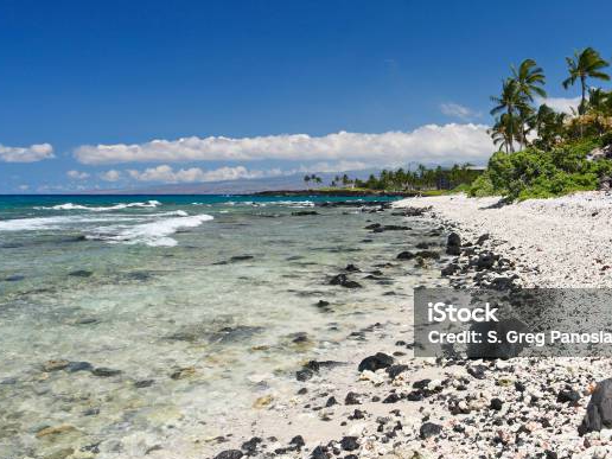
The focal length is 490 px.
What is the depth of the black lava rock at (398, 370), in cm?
822.7
